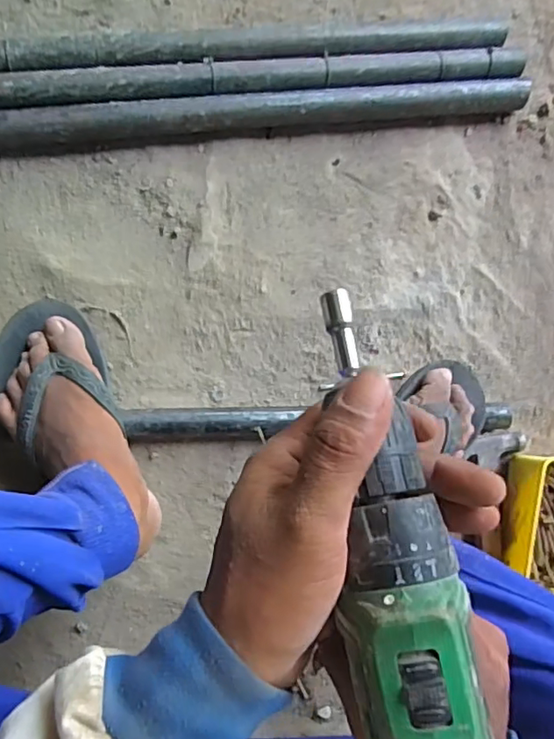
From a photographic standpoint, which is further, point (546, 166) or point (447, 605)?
point (546, 166)

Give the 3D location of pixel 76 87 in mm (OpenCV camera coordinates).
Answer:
(-193, -259, 578)

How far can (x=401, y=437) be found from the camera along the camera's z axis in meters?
0.226

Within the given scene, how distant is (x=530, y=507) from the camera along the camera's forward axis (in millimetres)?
618

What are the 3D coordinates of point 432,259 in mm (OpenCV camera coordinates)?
(167, -113, 692)

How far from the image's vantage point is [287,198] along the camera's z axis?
2.140 ft

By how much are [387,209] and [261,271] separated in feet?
0.534

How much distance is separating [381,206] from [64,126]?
339 millimetres

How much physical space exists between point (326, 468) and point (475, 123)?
2.051 ft

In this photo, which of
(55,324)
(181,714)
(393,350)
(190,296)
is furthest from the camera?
(393,350)

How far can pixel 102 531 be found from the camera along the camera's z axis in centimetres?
43.2

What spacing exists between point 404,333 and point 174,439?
288mm

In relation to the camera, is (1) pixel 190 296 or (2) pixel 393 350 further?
(2) pixel 393 350

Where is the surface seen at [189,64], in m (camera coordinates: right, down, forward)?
(-0.090, -0.286, 0.608)

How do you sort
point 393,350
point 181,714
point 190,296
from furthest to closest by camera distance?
point 393,350, point 190,296, point 181,714

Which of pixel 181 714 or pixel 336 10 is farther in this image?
pixel 336 10

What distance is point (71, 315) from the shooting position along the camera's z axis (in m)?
0.520

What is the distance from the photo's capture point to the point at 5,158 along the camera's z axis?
0.584 meters

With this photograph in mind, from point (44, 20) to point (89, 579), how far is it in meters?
0.539

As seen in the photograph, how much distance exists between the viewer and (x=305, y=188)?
2.171ft

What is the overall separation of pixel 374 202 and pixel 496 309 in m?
0.184

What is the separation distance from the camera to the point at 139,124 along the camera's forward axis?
0.595 metres

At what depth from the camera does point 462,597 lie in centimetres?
21.0
